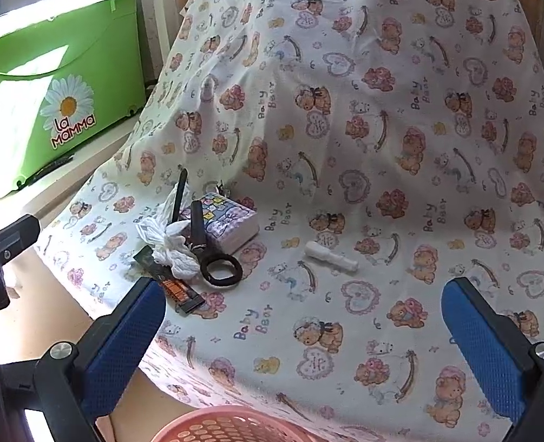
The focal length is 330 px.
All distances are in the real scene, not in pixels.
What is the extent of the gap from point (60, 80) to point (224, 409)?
568mm

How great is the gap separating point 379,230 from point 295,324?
0.135 meters

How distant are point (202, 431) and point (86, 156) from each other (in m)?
0.484

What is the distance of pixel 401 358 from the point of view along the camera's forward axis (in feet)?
0.712

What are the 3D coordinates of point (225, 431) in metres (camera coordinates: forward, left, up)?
(0.430, 0.077, -0.321)

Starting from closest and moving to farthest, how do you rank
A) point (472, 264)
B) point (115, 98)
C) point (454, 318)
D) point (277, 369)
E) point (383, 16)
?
point (454, 318) → point (277, 369) → point (472, 264) → point (383, 16) → point (115, 98)

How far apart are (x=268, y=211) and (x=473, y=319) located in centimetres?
30.0

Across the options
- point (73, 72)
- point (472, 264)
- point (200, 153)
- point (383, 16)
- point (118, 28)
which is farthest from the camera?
point (118, 28)

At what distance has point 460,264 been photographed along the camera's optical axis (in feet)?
0.901

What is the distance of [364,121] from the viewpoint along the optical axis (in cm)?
30.4

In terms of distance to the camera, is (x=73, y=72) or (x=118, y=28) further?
(x=118, y=28)

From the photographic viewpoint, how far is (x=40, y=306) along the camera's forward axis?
1.559 feet

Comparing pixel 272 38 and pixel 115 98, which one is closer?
pixel 272 38

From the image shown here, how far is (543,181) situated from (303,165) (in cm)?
28.9

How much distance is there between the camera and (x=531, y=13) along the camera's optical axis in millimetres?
317

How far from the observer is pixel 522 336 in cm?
6.6

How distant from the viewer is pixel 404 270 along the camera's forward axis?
0.281 meters

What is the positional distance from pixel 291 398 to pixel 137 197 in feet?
1.064

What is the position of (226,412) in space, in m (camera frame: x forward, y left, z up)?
(0.397, 0.067, -0.261)

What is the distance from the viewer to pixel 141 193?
426 millimetres

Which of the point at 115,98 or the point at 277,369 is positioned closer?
the point at 277,369

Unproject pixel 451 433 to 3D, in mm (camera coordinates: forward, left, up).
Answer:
(163, -112, -146)

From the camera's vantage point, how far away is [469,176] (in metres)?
0.291
